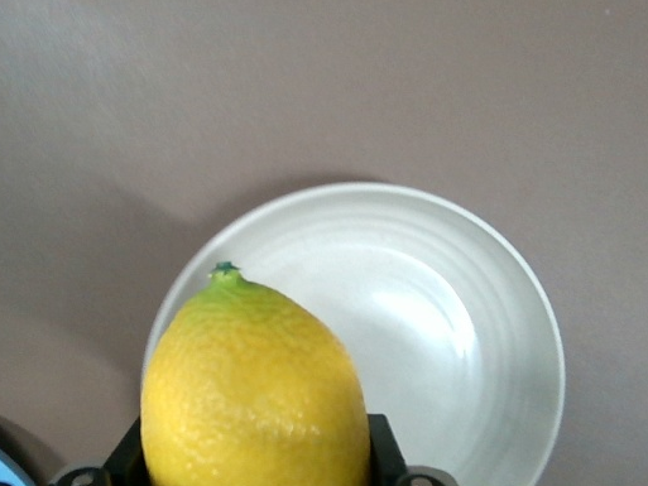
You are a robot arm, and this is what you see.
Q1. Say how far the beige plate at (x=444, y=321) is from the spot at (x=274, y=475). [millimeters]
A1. Approx. 153 mm.

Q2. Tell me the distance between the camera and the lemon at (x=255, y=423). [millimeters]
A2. Approx. 112 mm.

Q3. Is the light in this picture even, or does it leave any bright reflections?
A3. It isn't fully even, as there is a bright glare on the inside of the dish.

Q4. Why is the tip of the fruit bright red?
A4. The tip of the fruit is actually green, not red.

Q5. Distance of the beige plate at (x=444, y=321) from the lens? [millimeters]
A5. Approx. 245 mm.

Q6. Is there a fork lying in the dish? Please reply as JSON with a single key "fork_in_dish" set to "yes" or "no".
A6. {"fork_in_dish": "no"}

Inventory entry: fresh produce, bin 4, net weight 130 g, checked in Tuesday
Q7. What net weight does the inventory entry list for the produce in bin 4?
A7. 130 g

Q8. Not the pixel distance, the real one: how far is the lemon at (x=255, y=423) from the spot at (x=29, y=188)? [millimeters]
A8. Approx. 177 mm.

